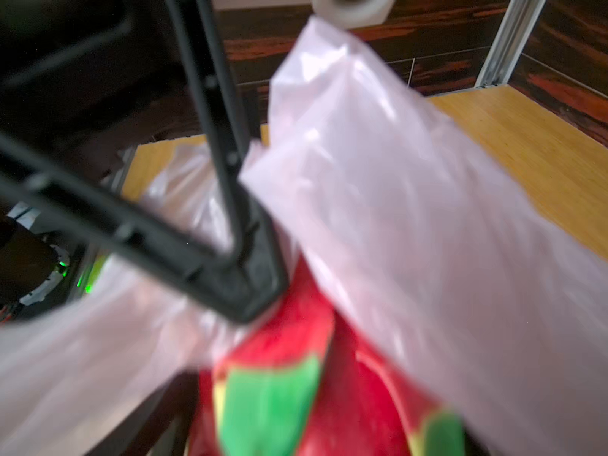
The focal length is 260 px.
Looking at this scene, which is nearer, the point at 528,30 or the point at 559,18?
the point at 559,18

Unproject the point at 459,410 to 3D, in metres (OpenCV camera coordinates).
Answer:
(0.044, 0.048, 0.070)

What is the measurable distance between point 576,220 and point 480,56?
0.407 m

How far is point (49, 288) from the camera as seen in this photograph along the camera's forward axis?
27.1cm

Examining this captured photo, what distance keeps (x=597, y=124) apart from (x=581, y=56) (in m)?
0.108

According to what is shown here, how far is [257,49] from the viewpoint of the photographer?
443 millimetres

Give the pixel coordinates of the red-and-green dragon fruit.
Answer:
(323,355)

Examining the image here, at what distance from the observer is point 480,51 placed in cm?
50.8

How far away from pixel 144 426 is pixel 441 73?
671mm

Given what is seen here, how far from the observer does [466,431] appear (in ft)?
0.216

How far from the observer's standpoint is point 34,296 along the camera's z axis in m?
0.263

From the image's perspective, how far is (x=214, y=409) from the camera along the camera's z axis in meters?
0.073

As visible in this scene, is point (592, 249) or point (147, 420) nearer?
point (147, 420)

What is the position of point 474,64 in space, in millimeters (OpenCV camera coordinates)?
(366, -329, 524)

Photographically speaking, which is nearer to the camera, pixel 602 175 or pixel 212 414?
pixel 212 414

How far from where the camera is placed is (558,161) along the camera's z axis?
343 millimetres

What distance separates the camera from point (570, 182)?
0.319 m

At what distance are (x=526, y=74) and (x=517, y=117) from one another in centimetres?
14.9
